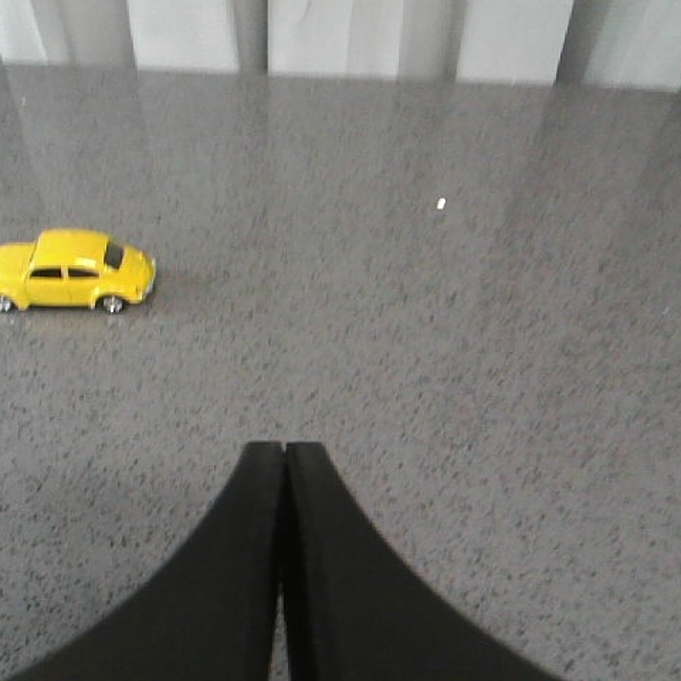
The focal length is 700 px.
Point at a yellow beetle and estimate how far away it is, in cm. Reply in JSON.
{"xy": [65, 268], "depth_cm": 42.7}
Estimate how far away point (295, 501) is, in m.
0.093
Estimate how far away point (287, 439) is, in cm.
37.8
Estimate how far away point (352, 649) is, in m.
0.062
